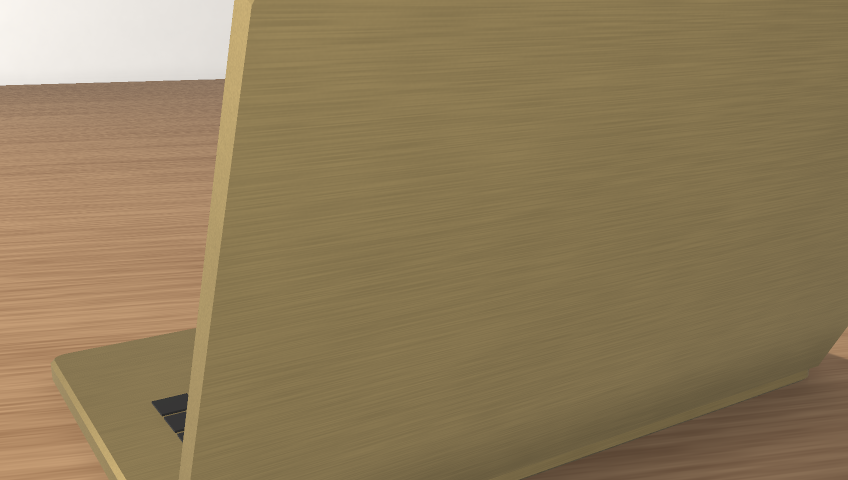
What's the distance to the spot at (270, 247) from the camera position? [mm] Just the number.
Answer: 200
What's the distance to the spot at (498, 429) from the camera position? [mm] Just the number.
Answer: 314
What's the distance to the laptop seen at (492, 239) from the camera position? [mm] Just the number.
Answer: 239
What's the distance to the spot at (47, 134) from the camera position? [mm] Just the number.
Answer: 1438
